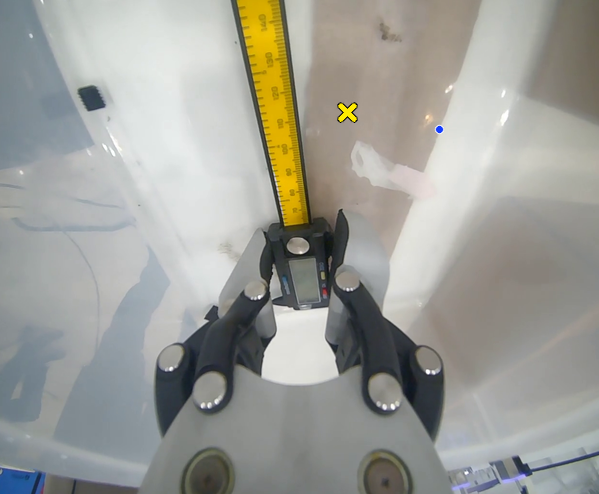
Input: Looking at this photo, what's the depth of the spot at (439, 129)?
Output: approximately 94 millimetres
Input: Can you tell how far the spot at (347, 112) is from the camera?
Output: approximately 88 millimetres
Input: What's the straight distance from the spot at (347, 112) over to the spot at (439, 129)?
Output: approximately 42 millimetres
